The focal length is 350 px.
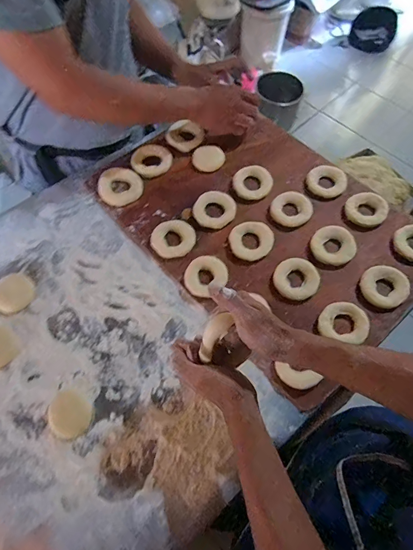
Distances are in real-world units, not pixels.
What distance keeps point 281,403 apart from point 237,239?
283 millimetres

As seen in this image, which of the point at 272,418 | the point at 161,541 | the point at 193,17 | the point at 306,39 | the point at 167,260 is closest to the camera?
the point at 161,541

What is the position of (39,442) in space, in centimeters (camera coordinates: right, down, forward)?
(-23.5, 23.5, 49.1)

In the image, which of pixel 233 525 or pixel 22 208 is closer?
pixel 233 525

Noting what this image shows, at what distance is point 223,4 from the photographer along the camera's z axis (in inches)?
64.92

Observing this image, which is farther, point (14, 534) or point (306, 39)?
point (306, 39)

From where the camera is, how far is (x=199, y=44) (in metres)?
1.83

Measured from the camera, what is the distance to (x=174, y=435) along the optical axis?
0.49 metres

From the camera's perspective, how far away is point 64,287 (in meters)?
0.60

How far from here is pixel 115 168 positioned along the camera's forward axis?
70.3cm

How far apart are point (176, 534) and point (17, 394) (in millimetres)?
297

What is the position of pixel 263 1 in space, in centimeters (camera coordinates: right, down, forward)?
(35.0, -167.9, 214.2)

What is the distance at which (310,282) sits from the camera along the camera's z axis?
23.34 inches

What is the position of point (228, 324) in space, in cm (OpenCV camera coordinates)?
(2.5, 5.7, 40.6)

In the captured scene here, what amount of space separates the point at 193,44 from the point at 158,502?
80.29 inches

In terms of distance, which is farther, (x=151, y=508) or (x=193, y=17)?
(x=193, y=17)

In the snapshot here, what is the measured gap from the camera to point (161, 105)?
28.56 inches

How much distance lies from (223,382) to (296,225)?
357mm

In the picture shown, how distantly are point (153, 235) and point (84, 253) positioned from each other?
12.9cm

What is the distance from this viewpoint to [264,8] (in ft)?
7.06

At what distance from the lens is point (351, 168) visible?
174.9 centimetres

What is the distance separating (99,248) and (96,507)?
401mm

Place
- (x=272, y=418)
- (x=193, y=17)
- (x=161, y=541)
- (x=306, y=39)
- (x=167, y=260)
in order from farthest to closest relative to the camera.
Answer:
(x=306, y=39) > (x=193, y=17) > (x=167, y=260) > (x=272, y=418) > (x=161, y=541)
